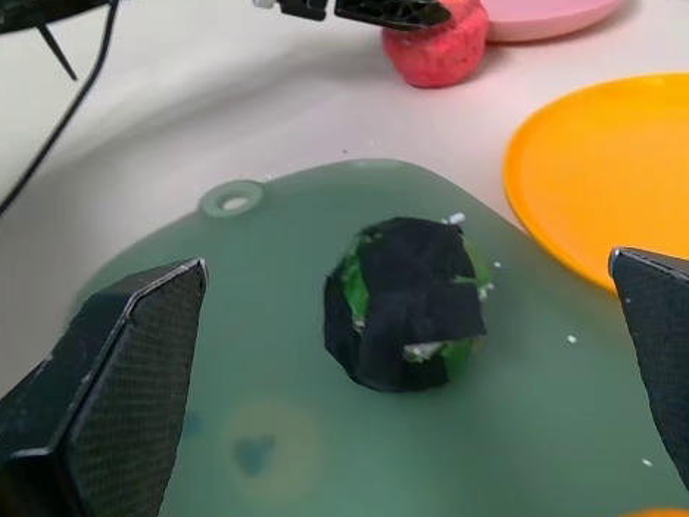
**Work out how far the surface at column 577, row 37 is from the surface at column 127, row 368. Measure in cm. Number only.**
44.9

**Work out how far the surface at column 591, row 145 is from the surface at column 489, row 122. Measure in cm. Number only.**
6.4

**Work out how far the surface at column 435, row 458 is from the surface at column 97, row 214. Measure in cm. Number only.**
24.5

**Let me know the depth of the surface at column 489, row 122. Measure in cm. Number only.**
35.5

